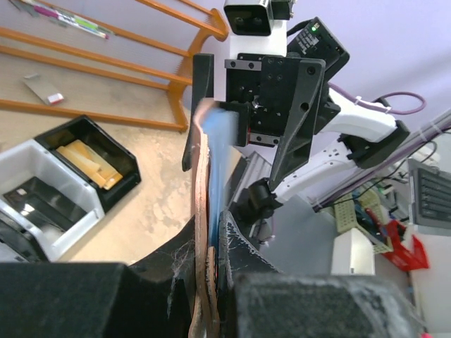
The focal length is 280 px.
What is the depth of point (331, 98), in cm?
42.7
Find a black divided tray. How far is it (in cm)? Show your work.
Position in the image: (82, 128)
Endpoints: (62, 124), (127, 192)
Span in pixels = sqrt((127 - 62)**2 + (192 - 124)**2) = 94 px
Real span ~ 18.3 cm
Depth = focal length * real span / span in pixels = 280 * 18.3 / 94 = 54.5 cm
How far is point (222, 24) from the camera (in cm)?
70.4
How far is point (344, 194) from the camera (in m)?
0.963
